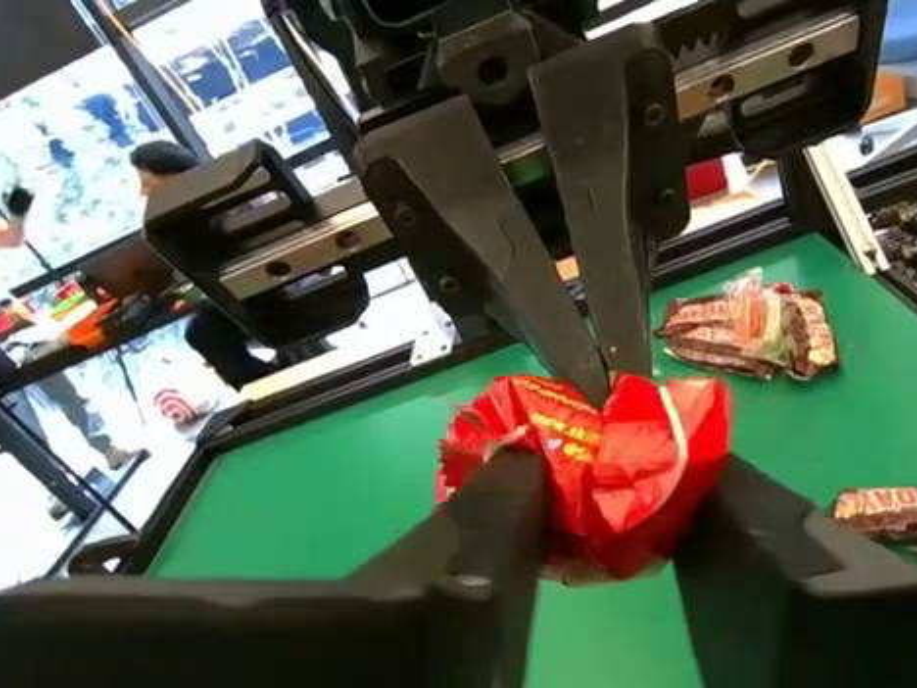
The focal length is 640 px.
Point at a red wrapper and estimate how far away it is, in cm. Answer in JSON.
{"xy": [635, 451], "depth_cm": 8.5}
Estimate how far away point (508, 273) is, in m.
0.13
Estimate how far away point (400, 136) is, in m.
0.14
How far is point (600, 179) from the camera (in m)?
0.13
